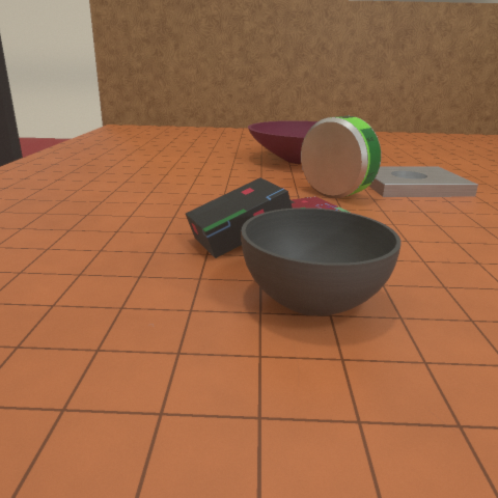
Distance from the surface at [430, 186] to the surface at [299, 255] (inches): 10.4 in
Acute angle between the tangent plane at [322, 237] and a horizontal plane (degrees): 70 deg
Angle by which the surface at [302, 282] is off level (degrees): 80 deg
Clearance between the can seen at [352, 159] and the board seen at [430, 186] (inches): 0.8 in
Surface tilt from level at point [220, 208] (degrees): 19 deg
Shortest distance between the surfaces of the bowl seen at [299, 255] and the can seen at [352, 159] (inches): 6.4 in
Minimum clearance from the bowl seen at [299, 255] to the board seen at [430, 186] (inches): 8.4 in
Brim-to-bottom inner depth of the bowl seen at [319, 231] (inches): 1.6 in
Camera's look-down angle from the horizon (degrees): 23 deg
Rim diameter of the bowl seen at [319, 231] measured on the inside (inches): 3.4 in
